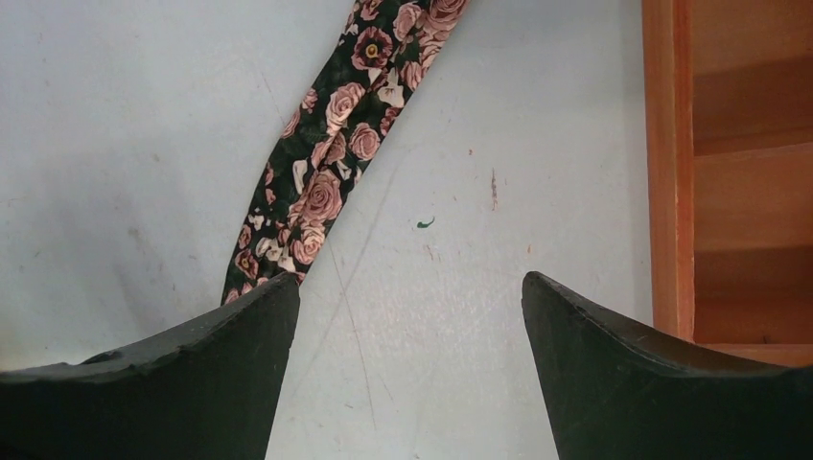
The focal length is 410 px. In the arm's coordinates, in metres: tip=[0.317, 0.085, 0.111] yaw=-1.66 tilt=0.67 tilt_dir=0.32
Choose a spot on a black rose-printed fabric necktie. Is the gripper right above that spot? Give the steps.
Black rose-printed fabric necktie: pixel (396, 33)
Where the gripper would land: (463, 214)
Error right in the picture ≈ -0.034 m
Error up in the picture ≈ 0.099 m
Picture right, in the arm's axes = (cos(yaw), sin(yaw)) = (cos(-1.66), sin(-1.66)) = (-0.089, -0.996)
Picture up, in the arm's axes = (-sin(yaw), cos(yaw)) = (0.996, -0.089)
Move = error right × picture right + error up × picture up = -0.034 × (-0.089, -0.996) + 0.099 × (0.996, -0.089) = (0.102, 0.025) m
Target = tip + move = (0.317, 0.085) + (0.102, 0.025) = (0.419, 0.110) m
Length of the move = √(0.102² + 0.025²) = 0.105 m
Lined up (within 0.02 m)? 0.105 ≥ 0.02, so no
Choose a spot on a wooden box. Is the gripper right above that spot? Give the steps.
Wooden box: pixel (727, 47)
Where the gripper would land: (463, 214)
Error right in the picture ≈ 0.119 m
Error up in the picture ≈ 0.085 m
Picture right, in the arm's axes = (cos(yaw), sin(yaw)) = (cos(-1.66), sin(-1.66)) = (-0.089, -0.996)
Picture up, in the arm's axes = (-sin(yaw), cos(yaw)) = (0.996, -0.089)
Move = error right × picture right + error up × picture up = 0.119 × (-0.089, -0.996) + 0.085 × (0.996, -0.089) = (0.074, -0.126) m
Target = tip + move = (0.317, 0.085) + (0.074, -0.126) = (0.391, -0.041) m
Length of the move = √(0.074² + (-0.126)²) = 0.146 m
Lined up (within 0.02 m)? 0.146 ≥ 0.02, so no
